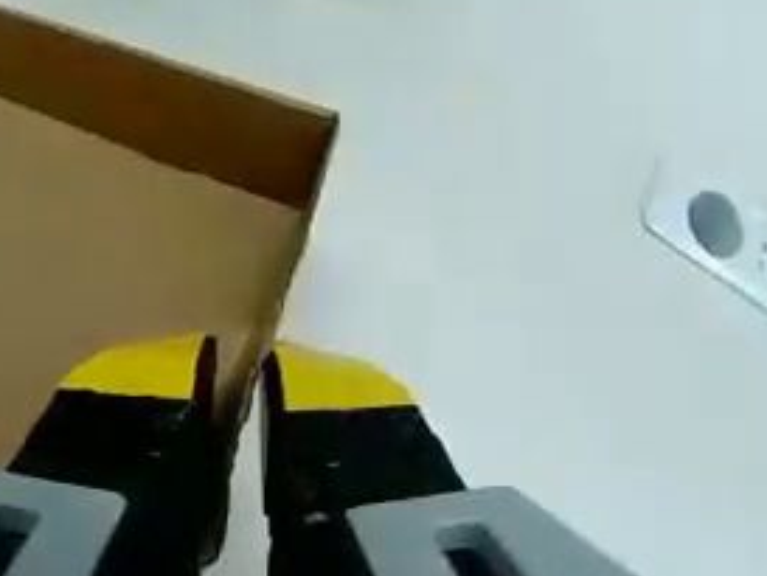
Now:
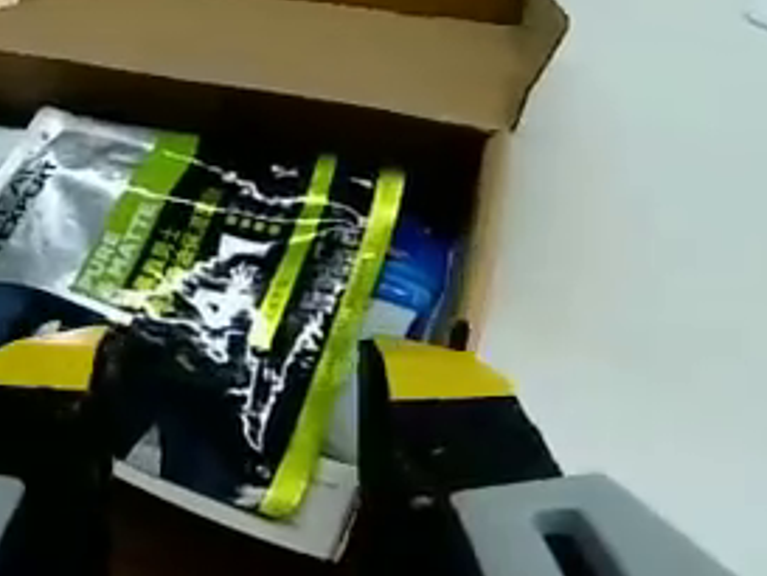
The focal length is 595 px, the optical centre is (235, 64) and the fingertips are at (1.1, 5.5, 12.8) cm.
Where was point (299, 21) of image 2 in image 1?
[25, 147]
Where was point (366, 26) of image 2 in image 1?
[104, 172]
